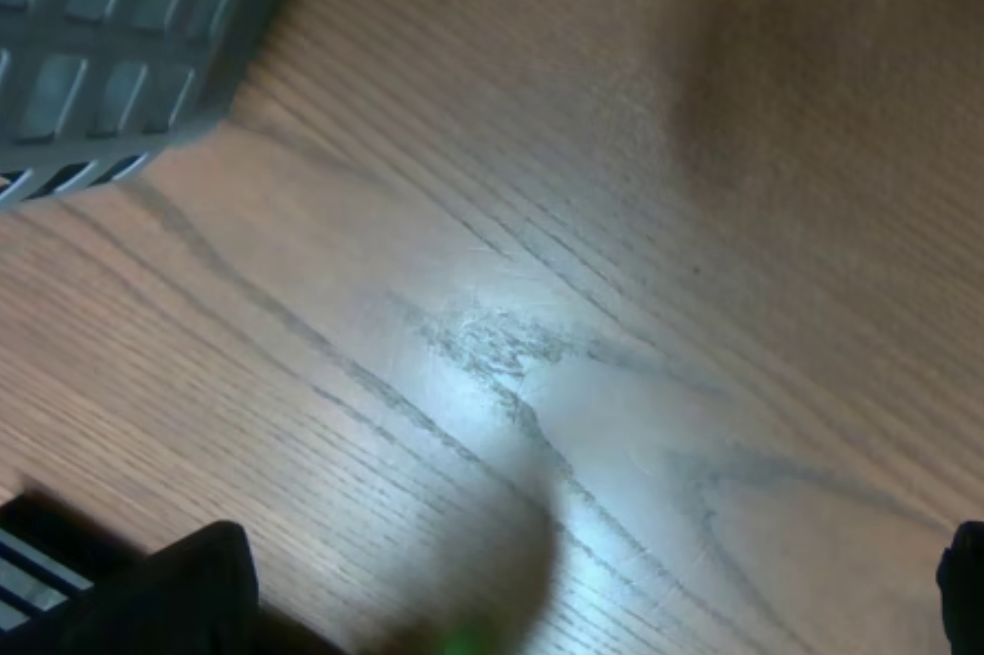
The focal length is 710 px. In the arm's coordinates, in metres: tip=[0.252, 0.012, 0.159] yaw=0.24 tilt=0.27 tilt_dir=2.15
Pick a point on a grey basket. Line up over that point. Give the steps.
Grey basket: pixel (75, 25)
Going straight down, the gripper lands at: (630, 316)
Error right in the picture: about -0.123 m
Error up in the picture: about 0.084 m
Picture right, in the arm's axes = (cos(yaw), sin(yaw)) = (cos(0.24), sin(0.24)) = (0.971, 0.238)
Picture up, in the arm's axes = (-sin(yaw), cos(yaw)) = (-0.238, 0.971)
Move = error right * picture right + error up * picture up = -0.123 * (0.971, 0.238) + 0.084 * (-0.238, 0.971) = (-0.139, 0.052) m
Goal = tip + move = (0.252, 0.012) + (-0.139, 0.052) = (0.113, 0.064) m
Distance to move = sqrt((-0.139)^2 + 0.052^2) = 0.148 m
Lined up before the move (within 0.02 m)? 0.148 >= 0.02, so no
